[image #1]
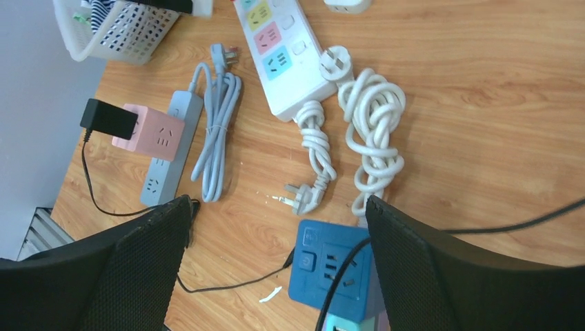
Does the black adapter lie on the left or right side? left
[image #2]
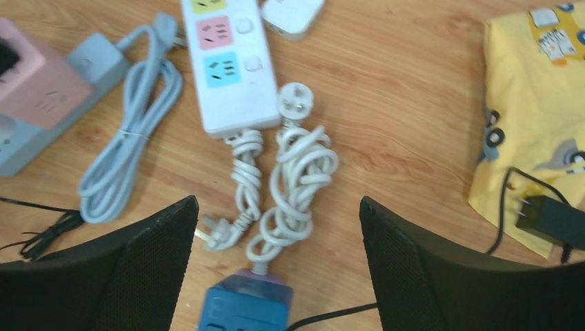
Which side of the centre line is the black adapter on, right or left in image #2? right
